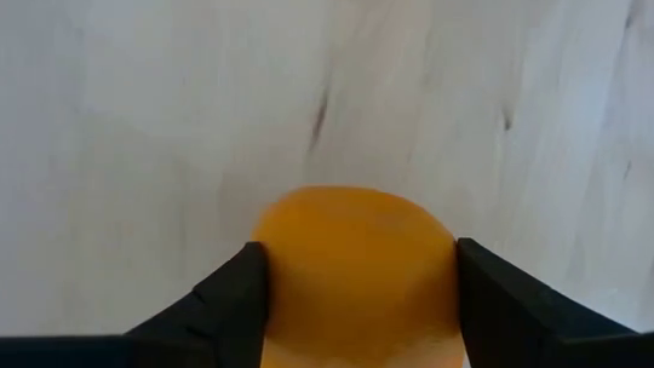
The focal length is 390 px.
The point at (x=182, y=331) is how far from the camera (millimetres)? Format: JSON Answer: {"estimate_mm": 59}
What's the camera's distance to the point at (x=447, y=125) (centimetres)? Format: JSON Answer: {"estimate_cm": 21.2}
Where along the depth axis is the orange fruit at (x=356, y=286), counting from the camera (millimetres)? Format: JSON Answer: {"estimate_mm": 90}
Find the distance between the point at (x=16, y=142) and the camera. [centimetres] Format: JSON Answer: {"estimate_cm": 16.3}
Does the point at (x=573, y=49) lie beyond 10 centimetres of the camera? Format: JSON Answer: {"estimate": true}
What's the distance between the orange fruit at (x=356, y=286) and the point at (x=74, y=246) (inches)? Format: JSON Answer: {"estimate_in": 5.8}
